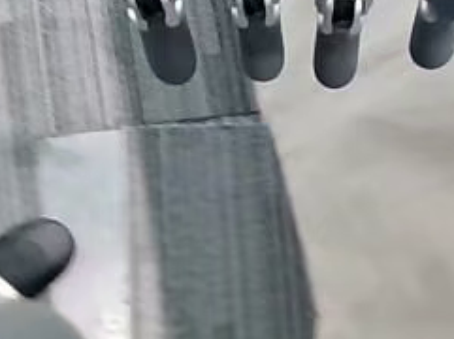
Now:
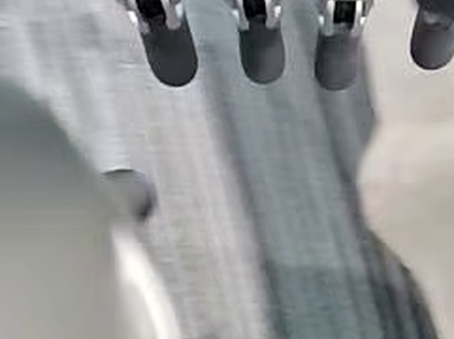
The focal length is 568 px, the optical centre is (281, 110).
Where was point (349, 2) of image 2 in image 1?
on the gripper
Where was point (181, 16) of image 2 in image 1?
on the gripper
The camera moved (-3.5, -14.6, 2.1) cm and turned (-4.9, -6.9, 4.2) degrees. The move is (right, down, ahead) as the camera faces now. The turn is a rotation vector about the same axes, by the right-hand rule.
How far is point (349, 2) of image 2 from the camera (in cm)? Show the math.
Same point in image 1: it moves with the camera, so can't triangulate
Depth ≈ 15.5 cm
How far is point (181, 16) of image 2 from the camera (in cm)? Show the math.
Same point in image 1: it moves with the camera, so can't triangulate
Depth ≈ 14.6 cm
